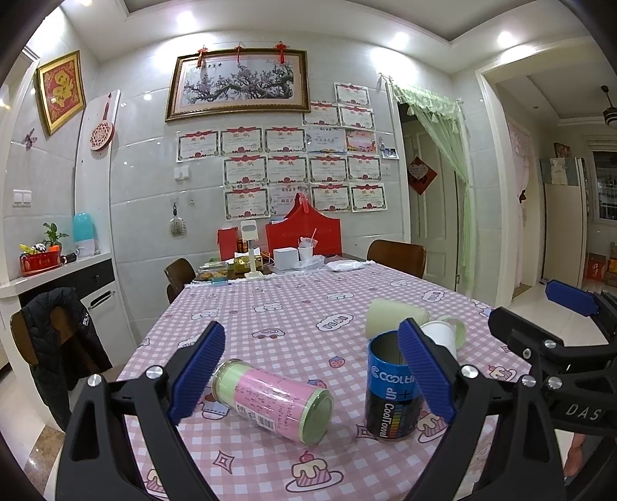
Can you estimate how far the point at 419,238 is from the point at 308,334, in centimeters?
About 233.1 cm.

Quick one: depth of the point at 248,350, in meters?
About 0.411 m.

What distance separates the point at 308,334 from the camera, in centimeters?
About 46.4 cm.

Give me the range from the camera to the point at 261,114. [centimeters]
About 131.4 cm.

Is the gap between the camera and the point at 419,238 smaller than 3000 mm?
Yes.

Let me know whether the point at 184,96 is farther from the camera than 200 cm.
No.

